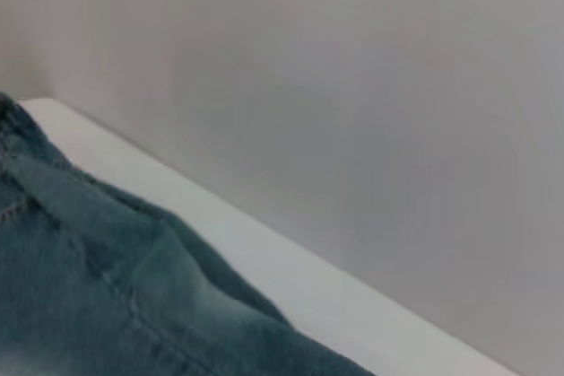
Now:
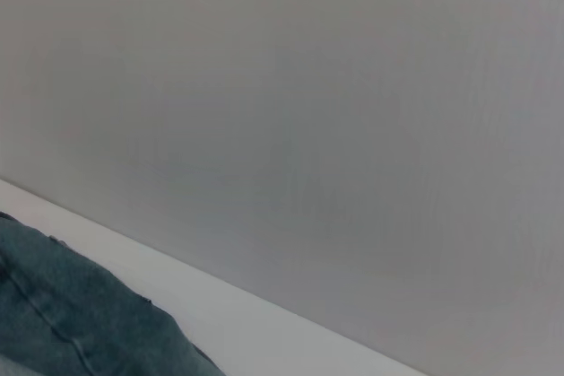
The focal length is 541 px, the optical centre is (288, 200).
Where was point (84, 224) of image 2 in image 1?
[200, 191]
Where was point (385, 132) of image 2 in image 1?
[475, 140]
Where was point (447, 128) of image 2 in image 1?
[535, 143]
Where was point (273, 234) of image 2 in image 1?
[365, 219]
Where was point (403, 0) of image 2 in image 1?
[502, 22]
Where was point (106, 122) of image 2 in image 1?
[223, 105]
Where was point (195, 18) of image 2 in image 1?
[306, 21]
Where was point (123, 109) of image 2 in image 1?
[238, 96]
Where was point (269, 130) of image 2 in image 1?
[367, 127]
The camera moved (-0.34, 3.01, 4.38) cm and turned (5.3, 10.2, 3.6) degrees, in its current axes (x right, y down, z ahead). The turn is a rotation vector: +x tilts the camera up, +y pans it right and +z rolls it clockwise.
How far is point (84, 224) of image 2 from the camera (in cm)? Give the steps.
In image 1: (200, 191)
Lens distortion: small
With the camera's turn undone = (200, 191) rotated by (-5.3, -10.2, -3.6) degrees = (98, 251)
Parallax in y = 251 − 224 = 27 px
Pixels from centre = 251 − 200 = 51 px
Depth = (focal length × move down − pixels from centre × move ahead) / parallax = (541 × 3.01 − 51 × 4.38) / 27 = (1628.41 − 223.38) / 27 = 1405.03 / 27 = 52.0 cm
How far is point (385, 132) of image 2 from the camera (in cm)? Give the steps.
In image 1: (475, 140)
Lens distortion: small
With the camera's turn undone = (475, 140) rotated by (-5.3, -10.2, -3.6) degrees = (369, 184)
Parallax in y = 184 − 132 = 52 px
Pixels from centre = 184 − 200 = -16 px
Depth = (focal length × move down − pixels from centre × move ahead) / parallax = (541 × 3.01 − (-16) × 4.38) / 52 = (1628.41 − (-70.08)) / 52 = 1698.49 / 52 = 32.7 cm
